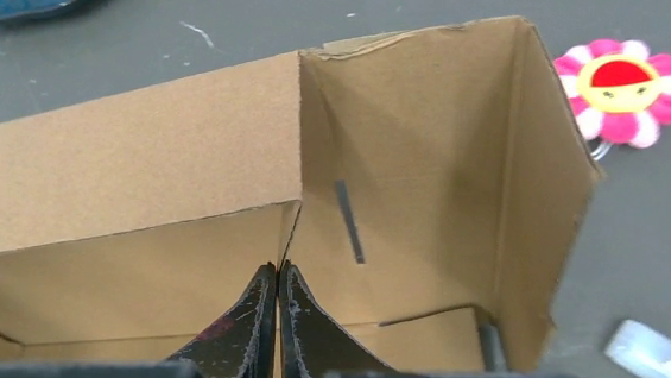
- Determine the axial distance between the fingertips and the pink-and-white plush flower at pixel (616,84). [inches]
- Around 5.3 in forward.
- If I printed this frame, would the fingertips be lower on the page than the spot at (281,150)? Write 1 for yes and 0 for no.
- 1.
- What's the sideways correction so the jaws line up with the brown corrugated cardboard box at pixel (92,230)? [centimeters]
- About 5.1 cm to the left.
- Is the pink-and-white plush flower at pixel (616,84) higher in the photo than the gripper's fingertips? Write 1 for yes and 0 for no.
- 1.
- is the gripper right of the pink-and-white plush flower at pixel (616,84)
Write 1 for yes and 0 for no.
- 0
